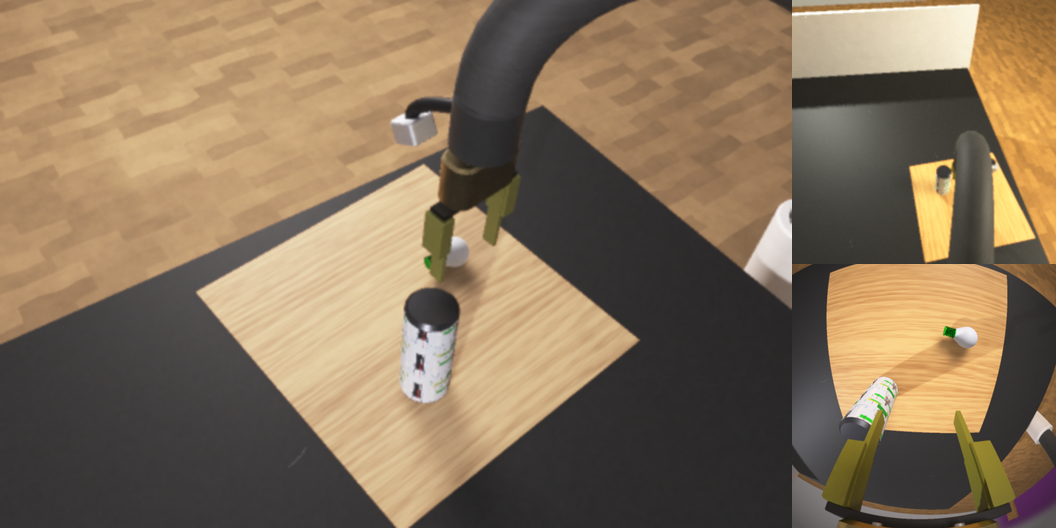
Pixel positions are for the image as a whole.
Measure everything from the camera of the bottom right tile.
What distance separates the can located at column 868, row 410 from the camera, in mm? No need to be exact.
139 mm
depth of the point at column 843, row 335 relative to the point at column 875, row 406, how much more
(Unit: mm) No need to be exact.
44 mm
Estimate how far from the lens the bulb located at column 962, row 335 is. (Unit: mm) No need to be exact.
174 mm
